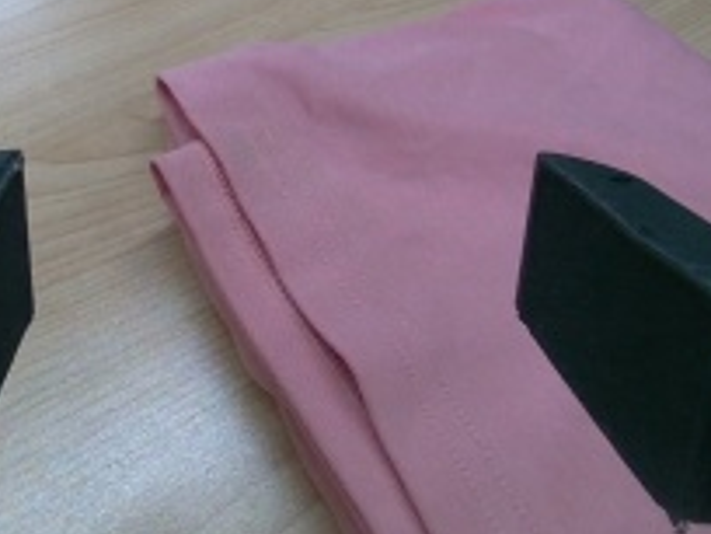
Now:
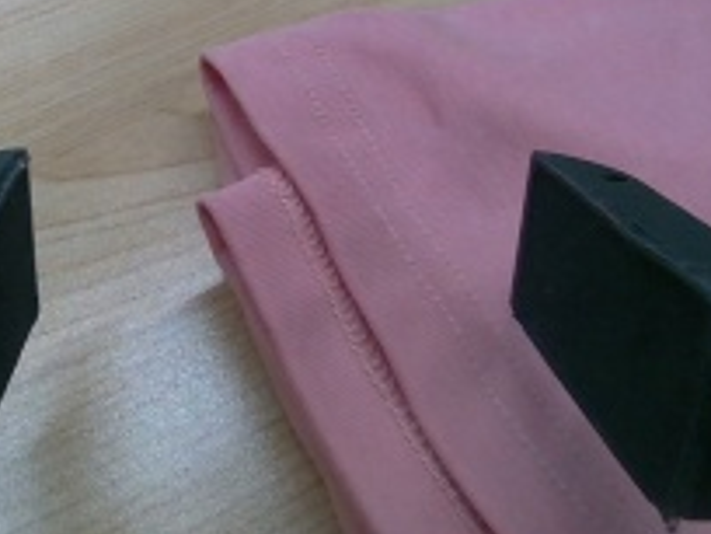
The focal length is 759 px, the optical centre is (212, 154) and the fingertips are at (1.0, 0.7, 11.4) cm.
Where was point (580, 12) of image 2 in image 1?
[412, 43]
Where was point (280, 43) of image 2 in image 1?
[208, 65]
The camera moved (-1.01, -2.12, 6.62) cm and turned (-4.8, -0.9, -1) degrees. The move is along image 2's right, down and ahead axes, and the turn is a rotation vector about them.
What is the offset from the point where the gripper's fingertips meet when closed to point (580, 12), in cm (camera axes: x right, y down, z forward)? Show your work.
Match in image 1: (412, 43)
Lens distortion: small
Without the rotation = (412, 43) rotated by (4.8, 0.9, 1) degrees = (431, -20)
Shift in x = 431 − 580 = -149 px
Pixels from centre = 431 − 212 = 219 px
Depth = (focal length × move right − pixels from centre × move ahead) / shift = (759 × (-1.01) − 219 × 6.62) / (-149) = (-766.59 − 1449.78) / (-149) = -2216.37 / (-149) = 14.9 cm
Right of the camera = (x − centre x) × depth / focal length = (580 − 212) × 14.9 / 759 = 7.2 cm
Down from the camera = (y − centre y) × depth / focal length = (12 − 154) × 14.9 / 759 = -2.8 cm
From the fingertips = (right, down, depth) − fingertips = (7.2, -2.8, 14.9) − (1.0, 0.7, 11.4) = (6.2, -3.5, 3.5) cm
Is that point where the fingertips would close? no
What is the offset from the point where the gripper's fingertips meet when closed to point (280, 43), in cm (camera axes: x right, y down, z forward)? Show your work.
Match in image 1: (208, 65)
Lens distortion: small
Without the rotation = (208, 65) rotated by (4.8, 0.9, 1) degrees = (222, 0)
Shift in x = 222 − 280 = -58 px
Pixels from centre = 222 − 212 = 10 px
Depth = (focal length × move right − pixels from centre × move ahead) / shift = (759 × (-1.01) − 10 × 6.62) / (-58) = (-766.59 − 66.2) / (-58) = -832.79 / (-58) = 14.4 cm
Right of the camera = (x − centre x) × depth / focal length = (280 − 212) × 14.4 / 759 = 1.3 cm
Down from the camera = (y − centre y) × depth / focal length = (43 − 154) × 14.4 / 759 = -2.1 cm
From the fingertips = (right, down, depth) − fingertips = (1.3, -2.1, 14.4) − (1.0, 0.7, 11.4) = (0.3, -2.8, 3.0) cm
Is that point where the fingertips would close? no
